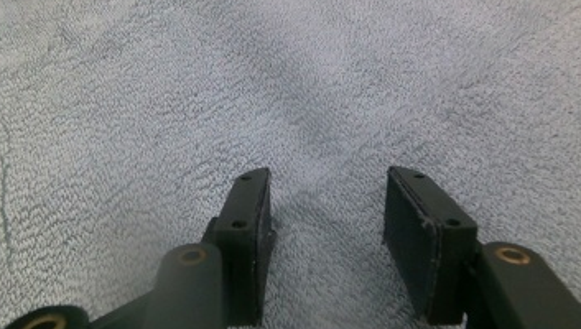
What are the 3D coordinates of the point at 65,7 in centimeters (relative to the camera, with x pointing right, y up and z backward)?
(-13.2, 9.2, -21.3)

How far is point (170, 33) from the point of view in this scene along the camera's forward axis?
19.4cm

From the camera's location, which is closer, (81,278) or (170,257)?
(170,257)

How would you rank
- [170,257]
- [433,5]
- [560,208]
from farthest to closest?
[433,5]
[560,208]
[170,257]

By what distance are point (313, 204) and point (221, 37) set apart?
0.348ft

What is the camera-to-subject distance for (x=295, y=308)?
122 millimetres

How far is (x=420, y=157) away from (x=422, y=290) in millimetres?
79

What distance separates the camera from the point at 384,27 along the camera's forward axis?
0.599 feet

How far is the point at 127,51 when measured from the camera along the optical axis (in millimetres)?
190

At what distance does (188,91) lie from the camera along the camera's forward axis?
6.82 inches

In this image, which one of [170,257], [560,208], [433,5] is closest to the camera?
[170,257]

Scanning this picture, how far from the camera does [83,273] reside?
13.5 cm

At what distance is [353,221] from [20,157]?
151mm

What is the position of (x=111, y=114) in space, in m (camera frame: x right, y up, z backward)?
(-0.085, 0.024, -0.171)

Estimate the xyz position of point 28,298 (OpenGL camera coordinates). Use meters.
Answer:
(-0.097, -0.050, -0.132)

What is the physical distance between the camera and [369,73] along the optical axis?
16.8 centimetres

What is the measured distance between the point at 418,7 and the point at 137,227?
173mm

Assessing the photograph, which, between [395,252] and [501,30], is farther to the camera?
[501,30]

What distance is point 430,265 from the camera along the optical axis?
0.238 ft

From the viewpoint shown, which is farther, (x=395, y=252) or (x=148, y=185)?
(x=148, y=185)

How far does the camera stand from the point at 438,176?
0.461ft

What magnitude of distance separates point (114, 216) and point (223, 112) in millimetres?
64
